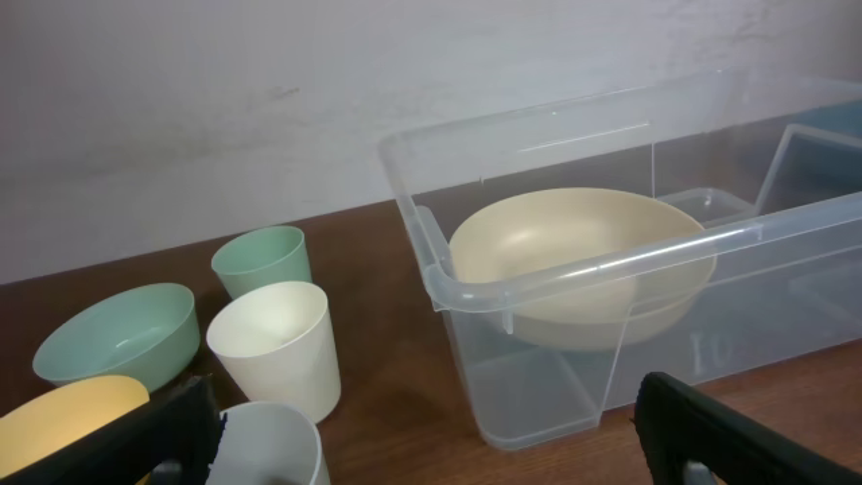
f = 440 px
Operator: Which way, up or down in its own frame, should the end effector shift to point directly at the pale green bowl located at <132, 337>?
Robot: Down.
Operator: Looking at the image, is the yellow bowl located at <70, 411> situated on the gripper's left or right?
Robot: Left.
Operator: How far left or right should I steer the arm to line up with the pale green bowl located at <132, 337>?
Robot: Left: 28.7 cm.
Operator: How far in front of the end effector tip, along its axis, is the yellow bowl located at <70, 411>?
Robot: Approximately 14.8 cm.
